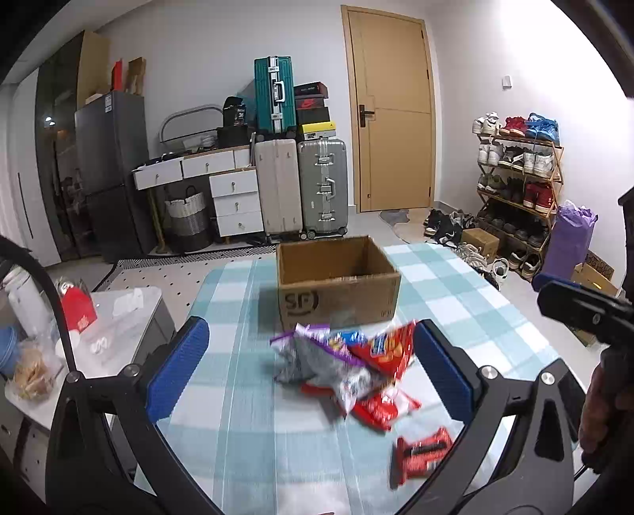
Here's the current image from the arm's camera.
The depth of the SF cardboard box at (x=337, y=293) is 15 in.
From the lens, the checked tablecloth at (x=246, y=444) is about 9 in away.
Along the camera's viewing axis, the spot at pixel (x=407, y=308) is 18 in out.
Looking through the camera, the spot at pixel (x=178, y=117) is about 71 in away.
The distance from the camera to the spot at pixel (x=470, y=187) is 80 in.
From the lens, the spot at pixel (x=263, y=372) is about 13 in away.
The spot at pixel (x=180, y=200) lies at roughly 66 in from the camera.
